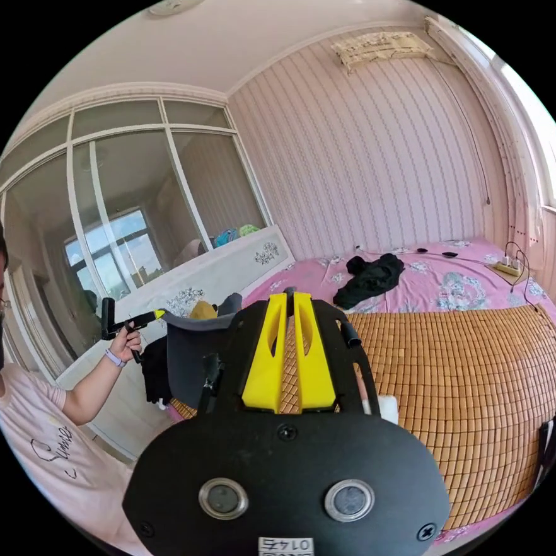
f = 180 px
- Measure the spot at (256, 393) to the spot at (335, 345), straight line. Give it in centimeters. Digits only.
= 4.1
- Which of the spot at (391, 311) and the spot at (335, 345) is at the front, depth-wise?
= spot at (335, 345)
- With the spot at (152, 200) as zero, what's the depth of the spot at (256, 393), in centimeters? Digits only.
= -104.9
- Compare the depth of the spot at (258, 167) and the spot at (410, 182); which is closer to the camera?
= spot at (410, 182)
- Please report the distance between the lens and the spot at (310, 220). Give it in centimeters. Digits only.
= 169.7
